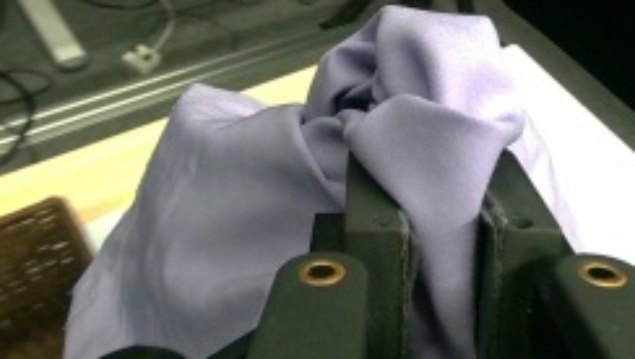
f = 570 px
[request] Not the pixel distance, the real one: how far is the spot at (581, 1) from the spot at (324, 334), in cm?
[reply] 165.7
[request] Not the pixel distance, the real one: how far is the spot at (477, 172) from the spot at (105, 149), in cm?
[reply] 56.2
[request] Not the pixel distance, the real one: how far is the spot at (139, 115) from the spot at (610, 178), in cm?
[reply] 114.3
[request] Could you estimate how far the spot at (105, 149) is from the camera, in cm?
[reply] 59.5
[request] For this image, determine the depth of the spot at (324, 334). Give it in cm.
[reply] 6.2
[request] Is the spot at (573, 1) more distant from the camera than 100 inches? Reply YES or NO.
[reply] NO
